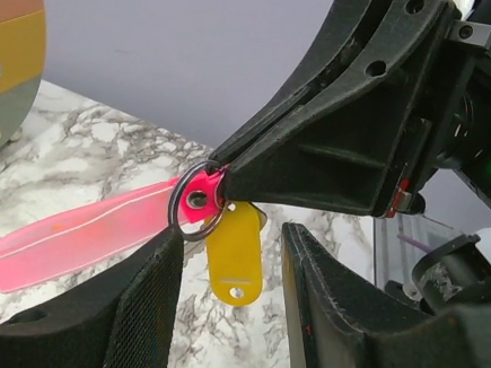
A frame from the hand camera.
Prompt: If the pink elongated key tag located at 70,241 tows the yellow key located at 233,245 behind it, which way is the pair heading in the image, right or left?
Response: left

Prompt: Swiping the pink elongated key tag located at 70,241 away from the gripper: right or left, from the camera's view?
Response: left

